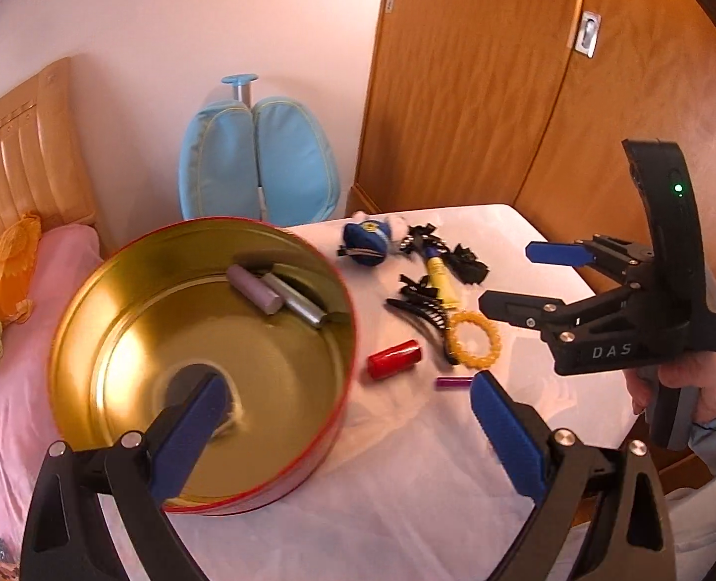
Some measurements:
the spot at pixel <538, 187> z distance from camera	54 cm.
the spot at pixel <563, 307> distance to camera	13 cm.
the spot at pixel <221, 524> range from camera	17 cm.
